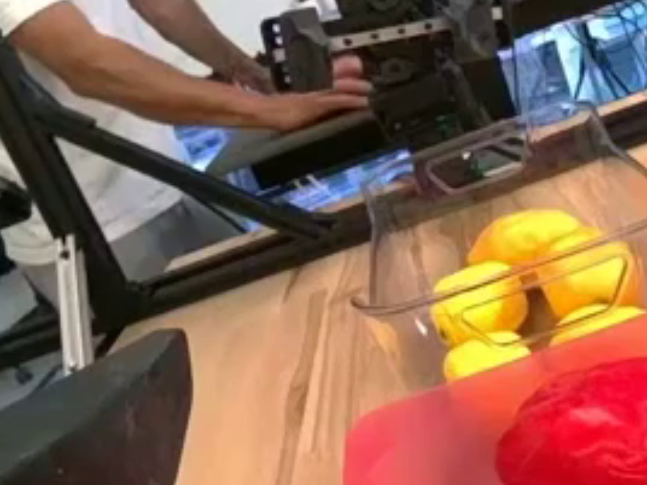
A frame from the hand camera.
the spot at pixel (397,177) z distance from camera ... 62.6 centimeters
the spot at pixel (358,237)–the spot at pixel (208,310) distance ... 16.2 centimeters
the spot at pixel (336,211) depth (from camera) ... 83.6 centimeters
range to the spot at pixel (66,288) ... 77.8 centimeters
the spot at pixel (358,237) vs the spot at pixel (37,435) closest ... the spot at pixel (37,435)
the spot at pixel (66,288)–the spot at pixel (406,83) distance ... 38.1 centimeters
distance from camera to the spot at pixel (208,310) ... 78.3 centimeters
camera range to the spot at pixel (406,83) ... 64.4 centimeters
